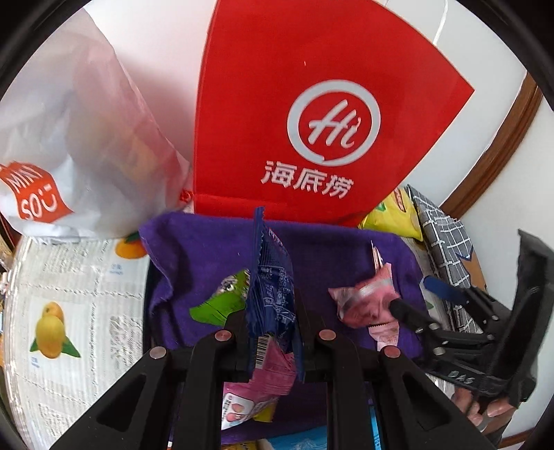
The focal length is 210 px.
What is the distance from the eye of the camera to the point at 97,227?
0.514 ft

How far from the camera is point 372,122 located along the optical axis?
0.485 feet

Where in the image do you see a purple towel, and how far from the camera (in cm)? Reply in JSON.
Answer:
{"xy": [215, 242], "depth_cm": 22.1}

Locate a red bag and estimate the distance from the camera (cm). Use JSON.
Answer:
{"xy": [312, 104], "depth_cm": 13.6}

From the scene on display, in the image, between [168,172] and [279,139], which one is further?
[168,172]

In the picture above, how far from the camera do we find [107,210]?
0.484ft

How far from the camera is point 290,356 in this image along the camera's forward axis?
0.416 feet

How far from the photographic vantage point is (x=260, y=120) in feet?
0.477

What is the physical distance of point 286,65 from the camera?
108mm

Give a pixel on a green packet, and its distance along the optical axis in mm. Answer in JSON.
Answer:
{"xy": [225, 301], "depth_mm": 145}

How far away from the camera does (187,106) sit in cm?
21.3

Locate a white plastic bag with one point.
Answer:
(80, 138)

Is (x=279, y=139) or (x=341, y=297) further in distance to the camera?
(x=341, y=297)

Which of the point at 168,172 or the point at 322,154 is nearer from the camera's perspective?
the point at 322,154

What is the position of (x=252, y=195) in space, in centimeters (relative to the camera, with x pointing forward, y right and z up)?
(21.5, -2.1, 4.6)

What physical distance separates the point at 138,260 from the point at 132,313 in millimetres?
58

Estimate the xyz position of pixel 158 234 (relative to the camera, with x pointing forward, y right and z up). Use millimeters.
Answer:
(179, -108, 6)

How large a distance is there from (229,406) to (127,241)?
0.199m

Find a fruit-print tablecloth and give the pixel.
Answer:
(69, 312)

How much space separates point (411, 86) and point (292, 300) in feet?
0.612

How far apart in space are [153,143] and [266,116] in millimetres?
115

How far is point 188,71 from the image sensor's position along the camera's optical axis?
0.573ft
